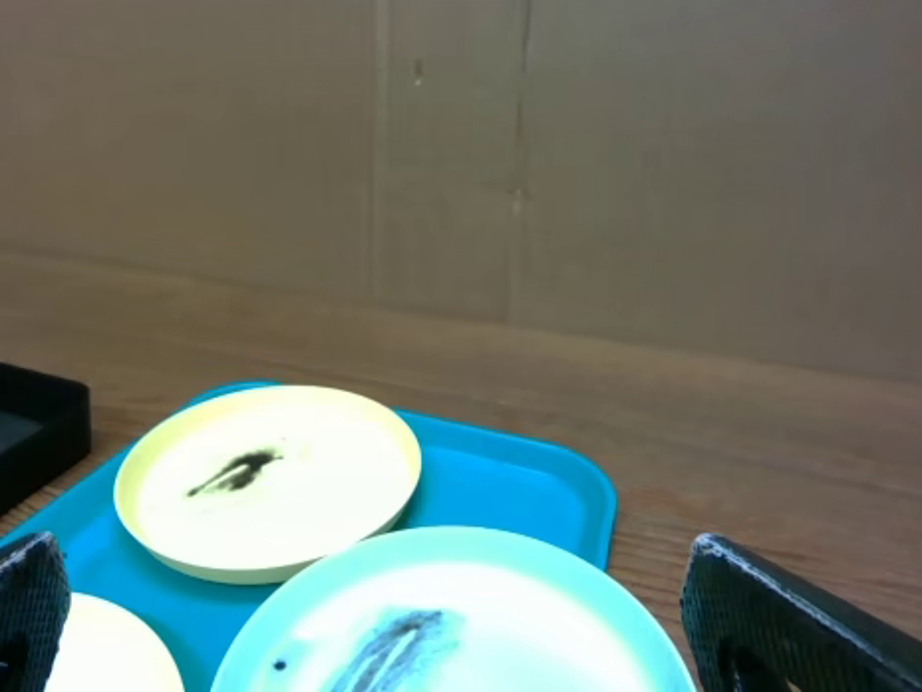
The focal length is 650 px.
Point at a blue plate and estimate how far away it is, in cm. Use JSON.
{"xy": [436, 623], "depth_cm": 29.5}
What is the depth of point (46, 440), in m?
0.408
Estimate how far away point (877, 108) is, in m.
0.459
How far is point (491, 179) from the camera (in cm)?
59.8
